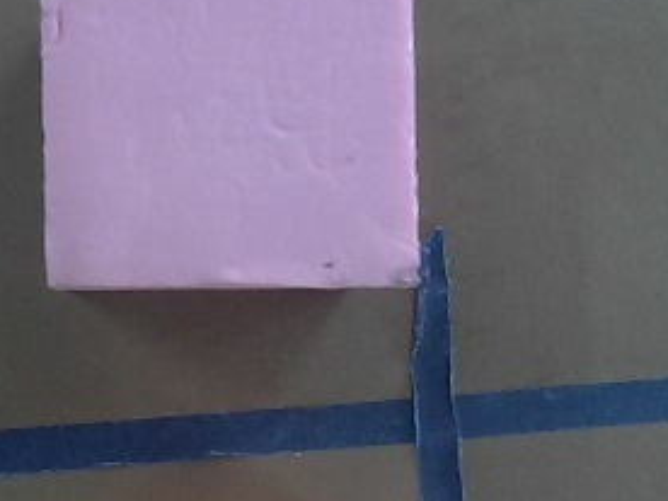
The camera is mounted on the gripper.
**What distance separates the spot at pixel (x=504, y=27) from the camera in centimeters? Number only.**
25.7

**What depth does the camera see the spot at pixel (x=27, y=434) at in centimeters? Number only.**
23.2

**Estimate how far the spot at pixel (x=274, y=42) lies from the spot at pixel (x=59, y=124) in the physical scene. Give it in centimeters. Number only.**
3.8

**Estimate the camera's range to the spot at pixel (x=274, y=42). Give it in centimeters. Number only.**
18.7

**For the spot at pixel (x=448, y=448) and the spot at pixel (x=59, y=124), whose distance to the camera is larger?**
spot at pixel (x=448, y=448)

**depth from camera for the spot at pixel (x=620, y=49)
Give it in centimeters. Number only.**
26.2

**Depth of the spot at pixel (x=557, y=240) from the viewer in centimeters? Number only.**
25.7

